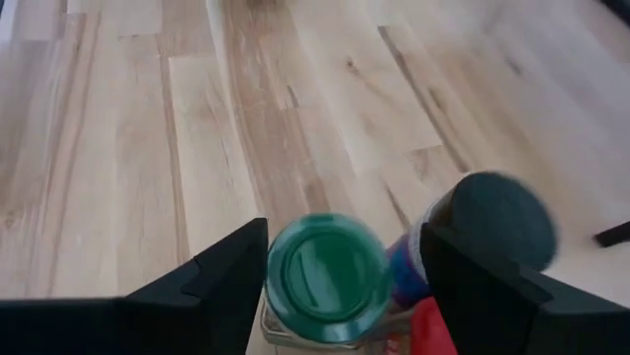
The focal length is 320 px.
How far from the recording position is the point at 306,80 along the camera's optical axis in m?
0.30

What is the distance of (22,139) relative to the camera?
0.779 ft

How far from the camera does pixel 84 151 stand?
0.24 meters

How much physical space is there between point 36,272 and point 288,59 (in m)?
0.26

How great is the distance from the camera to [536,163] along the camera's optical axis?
0.29 m

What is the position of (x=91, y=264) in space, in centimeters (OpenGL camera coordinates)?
(-14.3, -5.4, -20.1)

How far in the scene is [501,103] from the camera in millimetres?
323

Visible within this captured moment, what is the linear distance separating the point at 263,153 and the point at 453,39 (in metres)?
0.27

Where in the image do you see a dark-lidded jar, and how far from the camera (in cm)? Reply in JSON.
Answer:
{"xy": [497, 219], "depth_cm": 12.4}

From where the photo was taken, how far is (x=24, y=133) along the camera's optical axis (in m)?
0.24

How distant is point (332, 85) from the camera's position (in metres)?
0.30

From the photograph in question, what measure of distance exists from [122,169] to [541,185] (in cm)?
34.5

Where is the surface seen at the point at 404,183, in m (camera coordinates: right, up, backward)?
(0.072, -0.004, -0.260)

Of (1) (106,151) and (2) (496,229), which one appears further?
(1) (106,151)

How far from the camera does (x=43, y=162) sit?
231 mm

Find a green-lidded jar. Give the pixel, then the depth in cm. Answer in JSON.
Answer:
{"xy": [330, 266], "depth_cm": 11.2}

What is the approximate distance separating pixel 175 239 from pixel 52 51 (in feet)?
0.72

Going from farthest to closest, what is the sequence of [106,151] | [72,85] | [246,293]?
[72,85], [106,151], [246,293]

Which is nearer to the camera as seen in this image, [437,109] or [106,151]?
[106,151]
